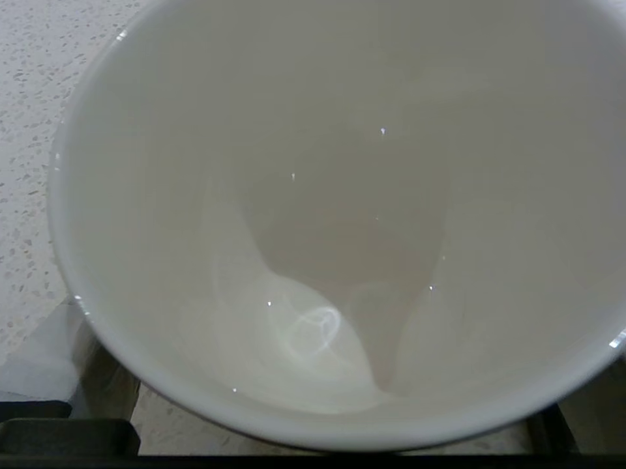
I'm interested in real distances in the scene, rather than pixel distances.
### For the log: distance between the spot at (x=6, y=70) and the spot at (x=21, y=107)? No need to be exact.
37 millimeters

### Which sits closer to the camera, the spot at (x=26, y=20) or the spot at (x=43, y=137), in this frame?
the spot at (x=43, y=137)

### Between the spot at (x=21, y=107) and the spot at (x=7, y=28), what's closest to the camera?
the spot at (x=21, y=107)

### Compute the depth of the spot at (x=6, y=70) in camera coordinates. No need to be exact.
234 millimeters

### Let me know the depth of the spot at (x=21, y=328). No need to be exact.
160 millimeters

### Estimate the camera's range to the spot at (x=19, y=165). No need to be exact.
199 millimeters

